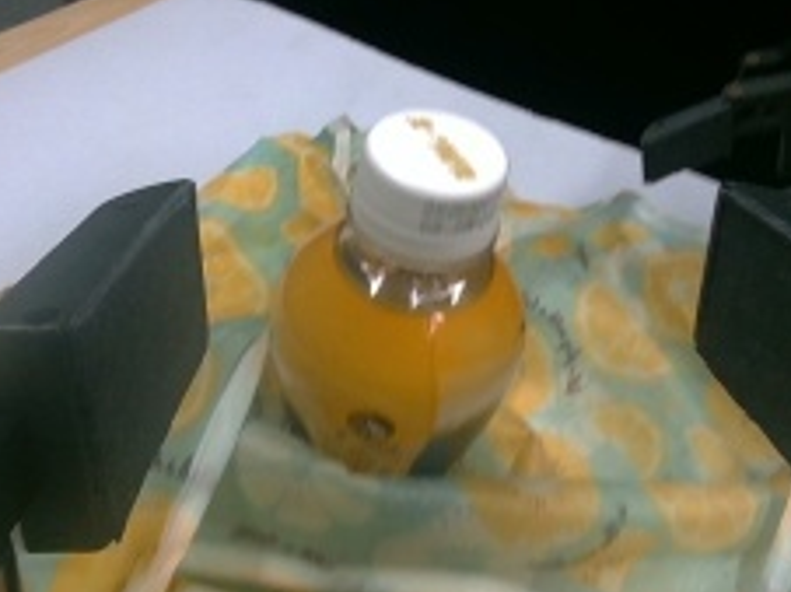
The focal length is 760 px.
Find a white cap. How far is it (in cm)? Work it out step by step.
Position in the image: (435, 162)
Endpoints: (414, 267), (442, 112)
Size in the image = √((442 − 414)² + (267 − 112)²) = 158 px
Actual size ≈ 3.3 cm
Distance from the camera = focal length × actual size ÷ size in the image = 760 × 3.3 ÷ 158 = 15.9 cm
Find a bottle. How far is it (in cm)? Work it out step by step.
Position in the image: (397, 313)
Endpoints: (317, 239), (519, 358)
Size in the image = √((519 − 317)² + (358 − 239)²) = 234 px
Actual size ≈ 5.2 cm
Distance from the camera = focal length × actual size ÷ size in the image = 760 × 5.2 ÷ 234 = 16.9 cm
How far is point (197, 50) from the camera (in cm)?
47.8
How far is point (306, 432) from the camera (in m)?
0.184
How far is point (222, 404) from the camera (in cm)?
18.8
